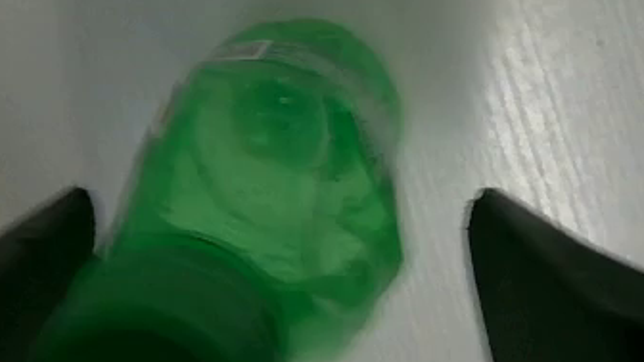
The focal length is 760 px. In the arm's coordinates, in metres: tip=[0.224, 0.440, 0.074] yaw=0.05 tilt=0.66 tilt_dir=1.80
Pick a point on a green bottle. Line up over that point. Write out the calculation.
Green bottle: at (253, 255)
Going straight down, the gripper lands at: (281, 203)
Gap right in the picture ≈ 0.002 m
Gap up in the picture ≈ 0.007 m (measured parallel to the ground, though from here the point appears below the landing spot)
Picture right, in the arm's axes = (cos(yaw), sin(yaw)) = (cos(0.05), sin(0.05)) = (0.999, 0.050)
Picture up, in the arm's axes = (-sin(yaw), cos(yaw)) = (-0.050, 0.999)
Move = gap right × picture right + gap up × picture up = 0.002 × (0.999, 0.050) + 0.007 × (-0.050, 0.999) = (0.002, 0.007) m
Target = tip + move = (0.224, 0.440) + (0.002, 0.007) = (0.226, 0.447) m
Distance to move = √(0.002² + 0.007²) = 0.007 m
Lined up already (within 0.02 m)? 0.007 < 0.02, so yes
